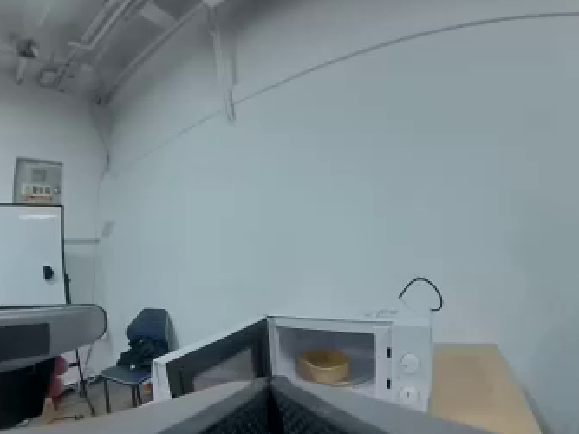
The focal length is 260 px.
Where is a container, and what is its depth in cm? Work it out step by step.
Position in the image: (325, 365)
Opposite edges: (300, 367), (349, 367)
Size in the image = 349 − 300 = 49 px
Actual size ≈ 13.9 cm
Distance from the camera = focal length × actual size ÷ size in the image = 260 × 13.9 ÷ 49 = 73.8 cm
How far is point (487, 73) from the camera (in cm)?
78.5
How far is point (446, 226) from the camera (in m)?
0.91
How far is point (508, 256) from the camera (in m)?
0.79
